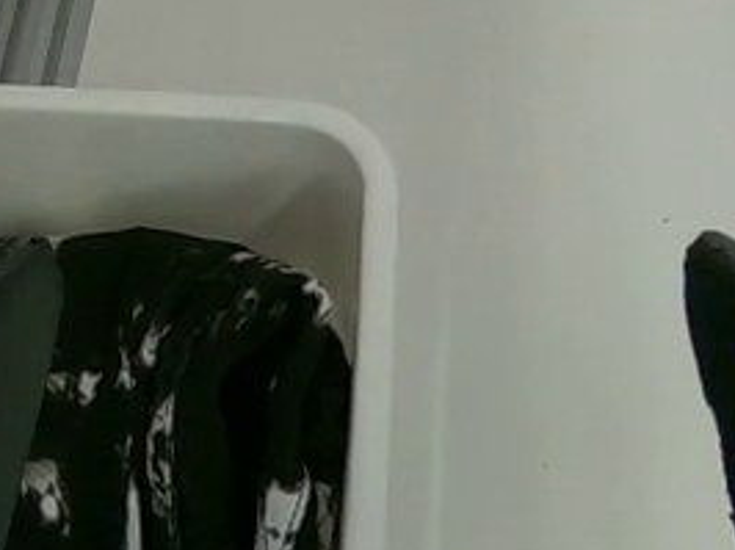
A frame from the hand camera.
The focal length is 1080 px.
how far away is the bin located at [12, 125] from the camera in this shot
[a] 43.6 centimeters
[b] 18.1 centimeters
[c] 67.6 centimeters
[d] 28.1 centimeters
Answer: a
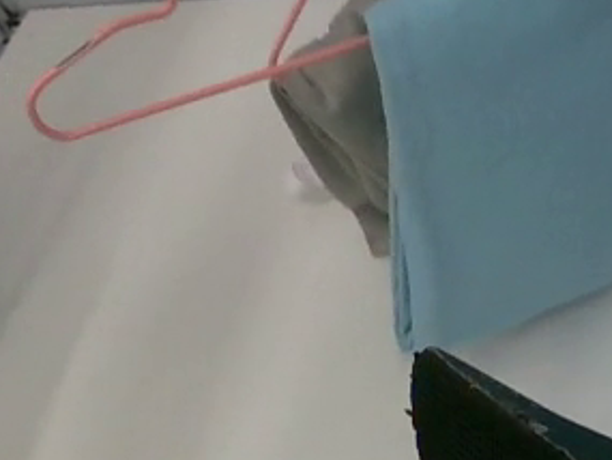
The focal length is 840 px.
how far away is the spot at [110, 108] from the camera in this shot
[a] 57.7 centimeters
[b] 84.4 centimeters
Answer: b
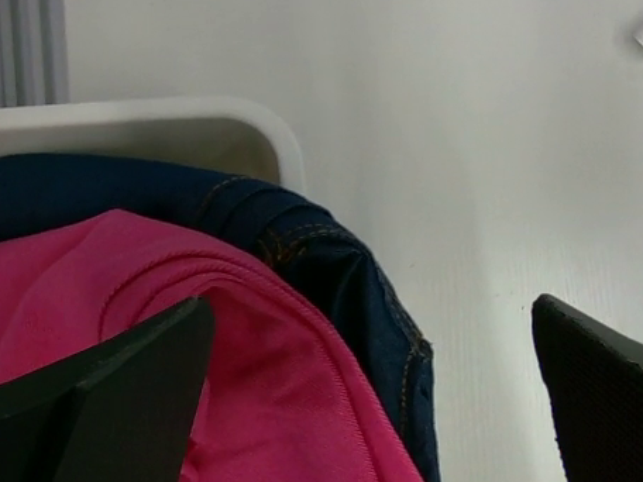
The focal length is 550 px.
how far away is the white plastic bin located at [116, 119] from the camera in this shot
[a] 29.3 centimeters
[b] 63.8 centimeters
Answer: a
